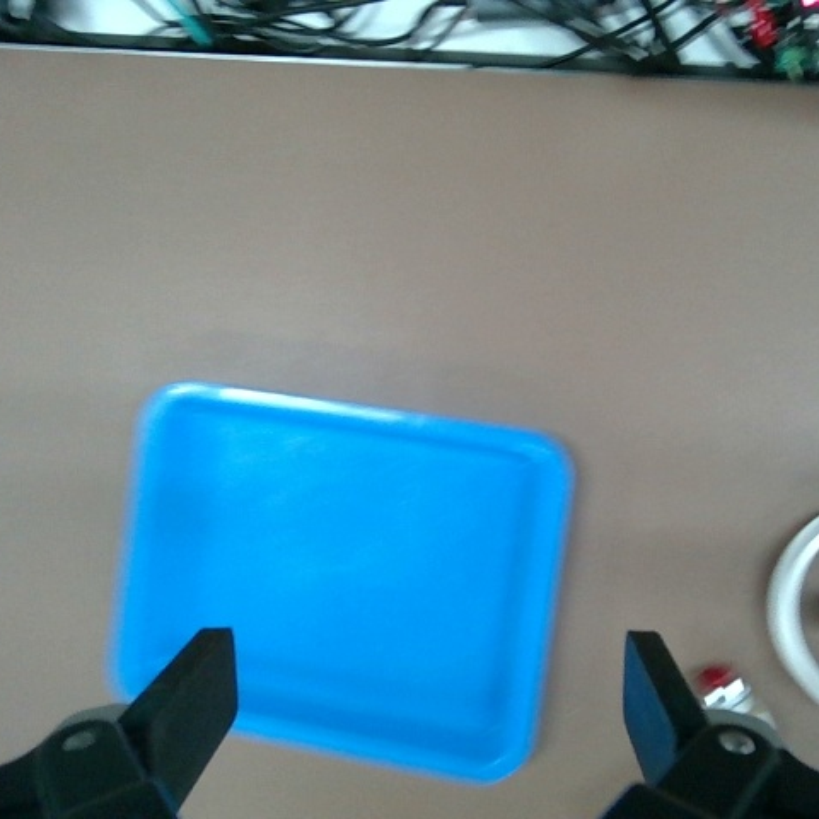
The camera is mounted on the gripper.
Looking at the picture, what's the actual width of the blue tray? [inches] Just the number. 13.2
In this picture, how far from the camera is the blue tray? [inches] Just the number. 20.3
